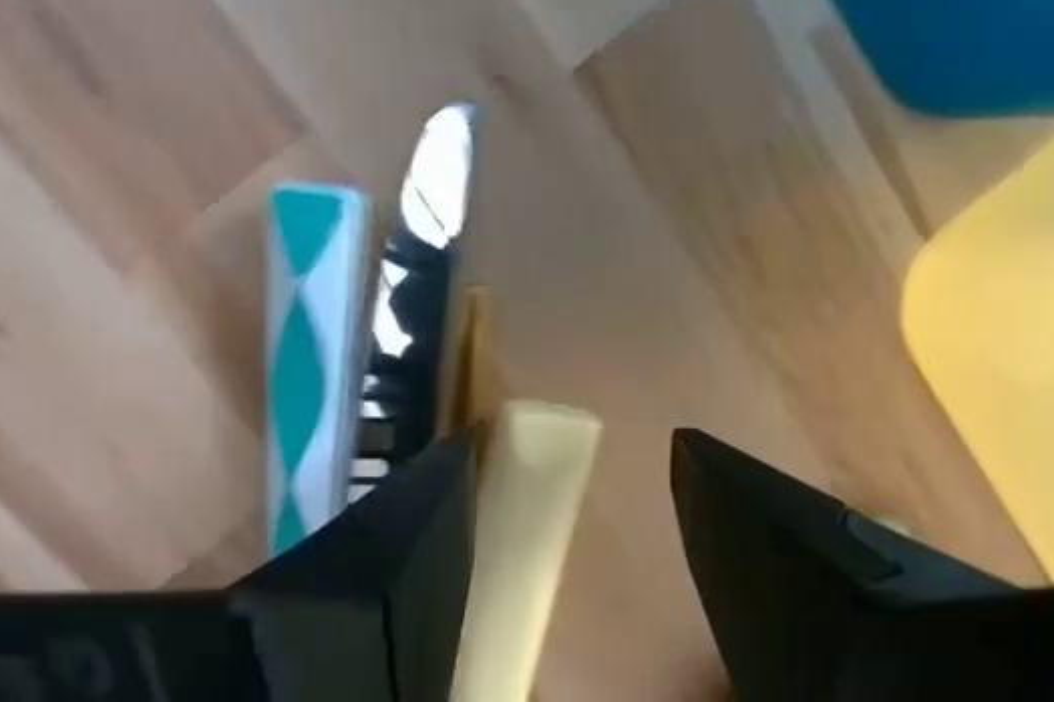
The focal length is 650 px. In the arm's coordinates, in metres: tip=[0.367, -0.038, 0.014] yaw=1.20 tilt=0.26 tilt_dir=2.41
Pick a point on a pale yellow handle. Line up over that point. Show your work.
Pale yellow handle: pixel (542, 447)
Spot straight below the gripper: (573, 432)
Offset right in the image ≈ -0.006 m
Offset up in the image ≈ -0.002 m
Image right, in the arm's axes = (cos(yaw), sin(yaw)) = (cos(1.20), sin(1.20)) = (0.362, 0.932)
Image up, in the arm's axes = (-sin(yaw), cos(yaw)) = (-0.932, 0.362)
Move = offset right × image right + offset up × image up = -0.006 × (0.362, 0.932) + (-0.002) × (-0.932, 0.362) = (0.000, -0.006) m
Target = tip + move = (0.367, -0.038) + (0.000, -0.006) = (0.367, -0.044) m
Length of the move = √(0.000² + (-0.006)²) = 0.006 m
Lined up before the move (within 0.02 m)? 0.006 < 0.02, so yes
